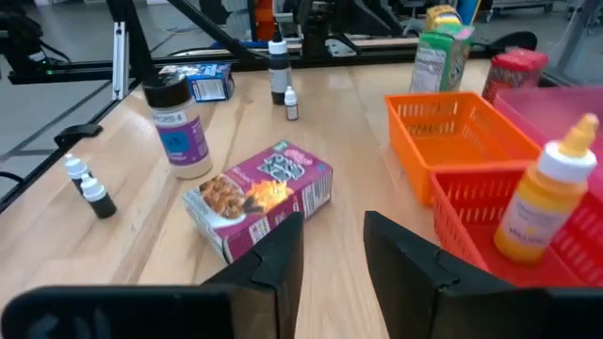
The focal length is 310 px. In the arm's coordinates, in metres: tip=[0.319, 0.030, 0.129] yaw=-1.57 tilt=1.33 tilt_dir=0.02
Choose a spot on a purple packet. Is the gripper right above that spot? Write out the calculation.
Purple packet: pixel (259, 197)
Spot straight below the gripper: below the picture
Offset right in the picture: about -0.054 m
Offset up in the picture: about 0.119 m
Picture right, in the arm's axes = (cos(yaw), sin(yaw)) = (cos(-1.57), sin(-1.57)) = (0.001, -1.000)
Picture up, in the arm's axes = (-sin(yaw), cos(yaw)) = (1.000, 0.001)
Move = offset right * picture right + offset up * picture up = -0.054 * (0.001, -1.000) + 0.119 * (1.000, 0.001) = (0.119, 0.054) m
Goal = tip + move = (0.319, 0.030) + (0.119, 0.054) = (0.438, 0.084) m
Distance to move = sqrt(0.119^2 + 0.054^2) = 0.131 m
Lined up (within 0.02 m)? 0.131 >= 0.02, so no
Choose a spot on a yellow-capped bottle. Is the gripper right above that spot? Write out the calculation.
Yellow-capped bottle: pixel (541, 203)
Spot straight below the gripper: below the picture
Offset right in the picture: about 0.145 m
Offset up in the picture: about 0.076 m
Picture right, in the arm's axes = (cos(yaw), sin(yaw)) = (cos(-1.57), sin(-1.57)) = (0.001, -1.000)
Picture up, in the arm's axes = (-sin(yaw), cos(yaw)) = (1.000, 0.001)
Move = offset right * picture right + offset up * picture up = 0.145 * (0.001, -1.000) + 0.076 * (1.000, 0.001) = (0.076, -0.145) m
Goal = tip + move = (0.319, 0.030) + (0.076, -0.145) = (0.395, -0.115) m
Distance to move = sqrt(0.076^2 + (-0.145)^2) = 0.164 m
Lined up (within 0.02 m)? 0.164 >= 0.02, so no
